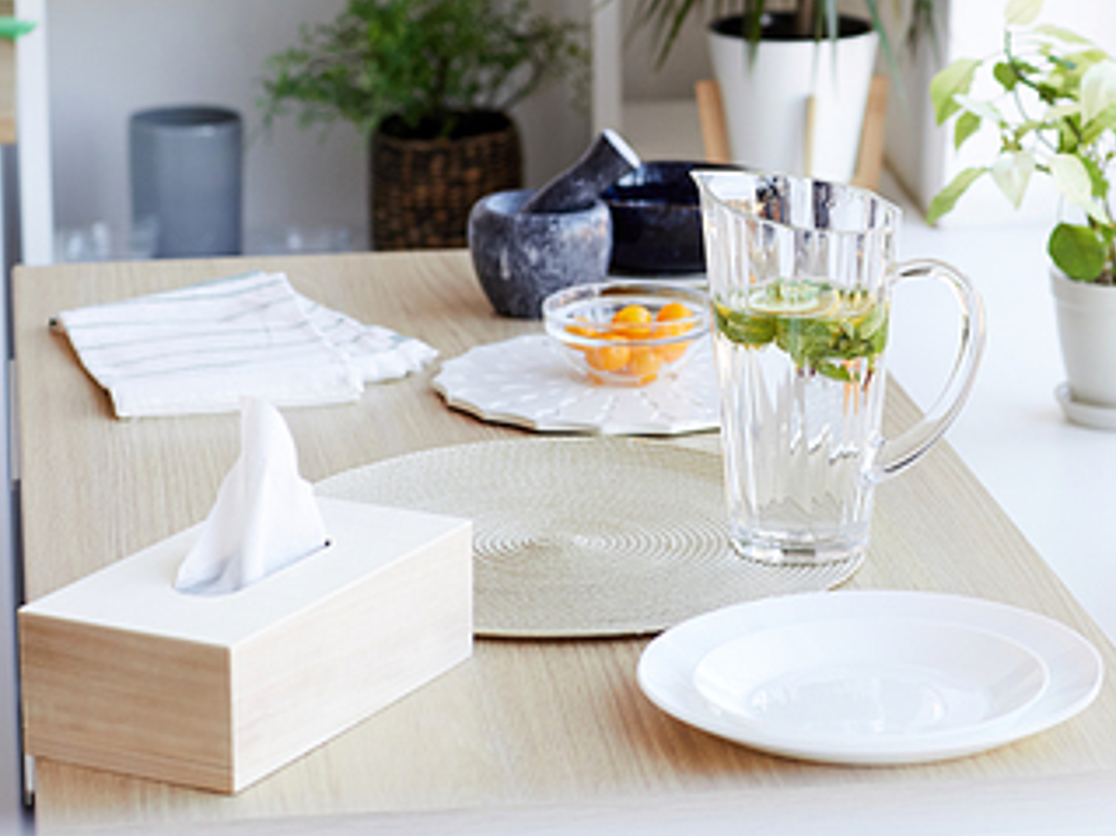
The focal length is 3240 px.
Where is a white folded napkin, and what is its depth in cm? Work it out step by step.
Location: (232, 348)
Edges: (75, 348), (435, 351)
Apparent span = √((435 - 75)² + (351 - 348)²) = 360 px
Real span ≈ 27.1 cm
Depth = focal length × real span / apparent span = 3240 × 27.1 / 360 = 243.9 cm
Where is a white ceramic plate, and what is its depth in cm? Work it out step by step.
Location: (872, 676)
Edges: (638, 676), (1100, 676)
Apparent span = 1100 - 638 = 462 px
Real span ≈ 26.6 cm
Depth = focal length × real span / apparent span = 3240 × 26.6 / 462 = 186.5 cm
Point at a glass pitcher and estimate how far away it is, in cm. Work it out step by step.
Location: (813, 358)
Edges: (802, 180), (823, 561)
Apparent span = √((823 - 802)² + (561 - 180)²) = 382 px
Real span ≈ 23.7 cm
Depth = focal length × real span / apparent span = 3240 × 23.7 / 382 = 201.0 cm
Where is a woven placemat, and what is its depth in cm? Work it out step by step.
Location: (582, 529)
Edges: (316, 487), (855, 571)
Apparent span = √((855 - 316)² + (571 - 487)²) = 546 px
Real span ≈ 35.4 cm
Depth = focal length × real span / apparent span = 3240 × 35.4 / 546 = 210.1 cm
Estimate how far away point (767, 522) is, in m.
2.044
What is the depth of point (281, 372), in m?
2.370
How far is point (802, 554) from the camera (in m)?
2.047
